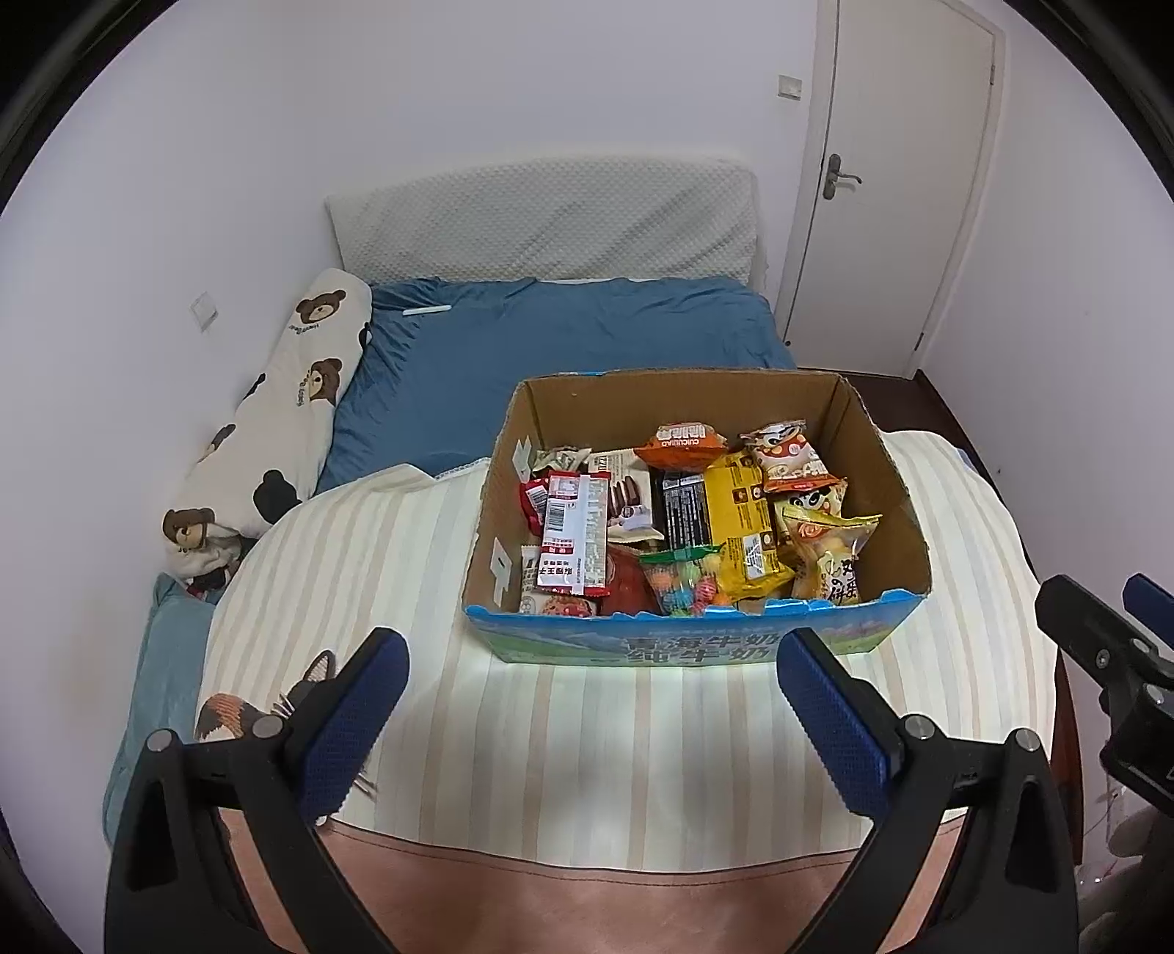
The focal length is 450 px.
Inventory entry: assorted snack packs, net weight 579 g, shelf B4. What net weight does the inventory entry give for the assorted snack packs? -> The entry gives a net weight of 579 g.
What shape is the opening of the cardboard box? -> Roughly rectangular
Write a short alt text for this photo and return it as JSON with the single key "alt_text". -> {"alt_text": "An open cardboard box of packaged snacks on a striped cloth in a bedroom, with gripper fingers in the foreground"}
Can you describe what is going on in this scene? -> An open cardboard box full of wrapped snacks sits on a striped cloth, with two dark gripper fingers with blue pads in front of it. Behind it is a bed with a blue sheet and a pale padded headboard. The room has white walls and a closed white door on the right.
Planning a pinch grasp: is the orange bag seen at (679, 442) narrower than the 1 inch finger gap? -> no
